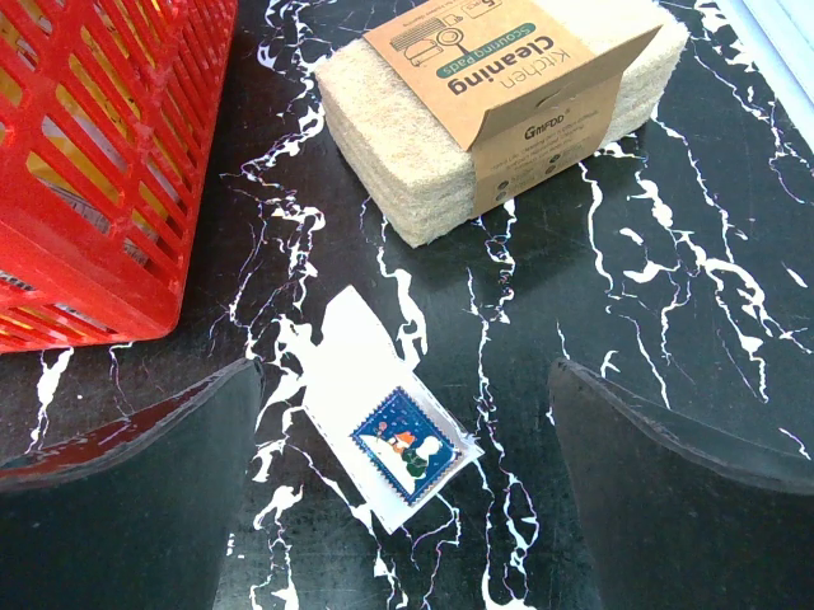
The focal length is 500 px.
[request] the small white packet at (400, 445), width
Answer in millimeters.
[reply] 46
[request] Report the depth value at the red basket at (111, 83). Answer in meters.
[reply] 0.185
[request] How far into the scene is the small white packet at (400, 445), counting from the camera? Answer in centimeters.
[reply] 19.8
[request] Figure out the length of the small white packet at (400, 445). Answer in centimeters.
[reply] 8.0
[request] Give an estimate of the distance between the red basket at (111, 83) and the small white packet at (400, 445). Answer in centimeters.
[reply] 17.7
